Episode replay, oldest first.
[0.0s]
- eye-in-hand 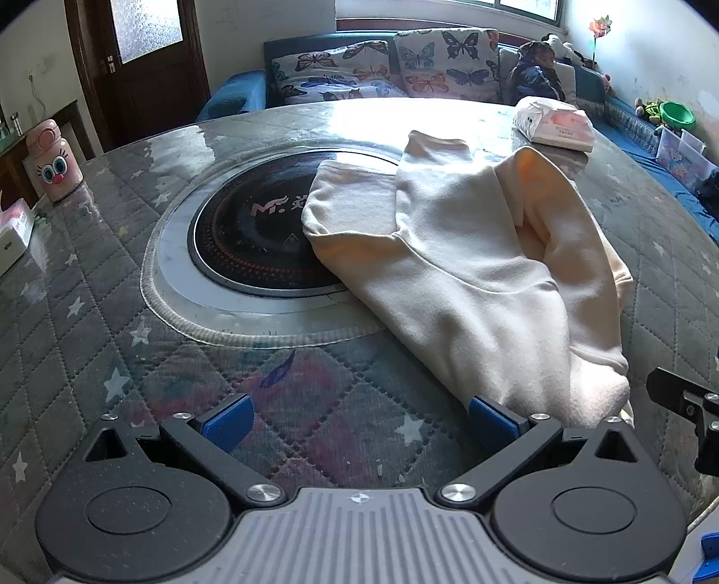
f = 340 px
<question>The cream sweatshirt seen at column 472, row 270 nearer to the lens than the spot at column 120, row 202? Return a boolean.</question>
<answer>true</answer>
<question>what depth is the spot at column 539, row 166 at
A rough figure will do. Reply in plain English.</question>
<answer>The camera is 0.23m from the spot at column 539, row 166.</answer>
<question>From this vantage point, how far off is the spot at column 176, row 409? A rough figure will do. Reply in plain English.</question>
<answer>0.17m or so.</answer>
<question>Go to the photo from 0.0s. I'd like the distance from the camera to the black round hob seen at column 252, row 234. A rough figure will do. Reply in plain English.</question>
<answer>It's about 0.27m away.</answer>
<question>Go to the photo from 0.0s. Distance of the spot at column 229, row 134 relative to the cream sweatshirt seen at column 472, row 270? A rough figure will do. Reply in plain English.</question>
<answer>Around 0.42m, point to point.</answer>
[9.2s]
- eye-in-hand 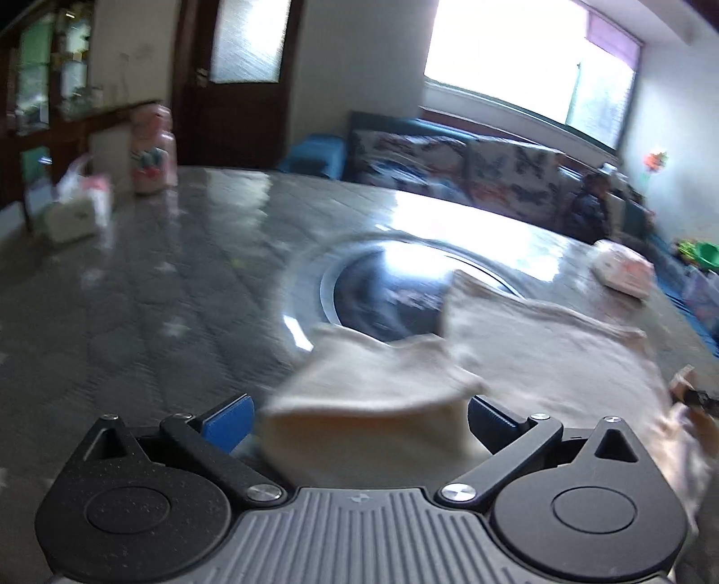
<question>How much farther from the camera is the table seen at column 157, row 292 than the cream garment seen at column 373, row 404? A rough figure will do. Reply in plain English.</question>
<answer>Something like 0.08m.</answer>
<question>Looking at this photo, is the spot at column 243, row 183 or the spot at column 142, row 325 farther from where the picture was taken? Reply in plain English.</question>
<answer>My answer is the spot at column 243, row 183.</answer>
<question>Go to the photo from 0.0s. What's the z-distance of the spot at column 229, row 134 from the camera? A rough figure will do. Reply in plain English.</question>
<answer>About 0.42m.</answer>
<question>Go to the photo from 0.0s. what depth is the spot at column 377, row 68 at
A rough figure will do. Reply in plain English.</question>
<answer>About 1.36m from the camera.</answer>
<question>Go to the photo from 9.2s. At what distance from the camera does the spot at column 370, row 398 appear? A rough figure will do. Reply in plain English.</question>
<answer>Around 0.19m.</answer>
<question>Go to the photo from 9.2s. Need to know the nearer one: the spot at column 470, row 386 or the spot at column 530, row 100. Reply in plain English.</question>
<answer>That would be the spot at column 470, row 386.</answer>
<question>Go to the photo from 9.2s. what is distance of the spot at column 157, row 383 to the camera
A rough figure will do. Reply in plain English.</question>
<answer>0.19m from the camera.</answer>
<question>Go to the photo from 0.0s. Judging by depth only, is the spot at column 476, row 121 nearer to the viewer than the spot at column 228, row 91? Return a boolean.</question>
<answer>true</answer>
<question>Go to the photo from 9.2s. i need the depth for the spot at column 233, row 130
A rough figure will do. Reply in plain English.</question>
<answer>Roughly 1.85m from the viewpoint.</answer>
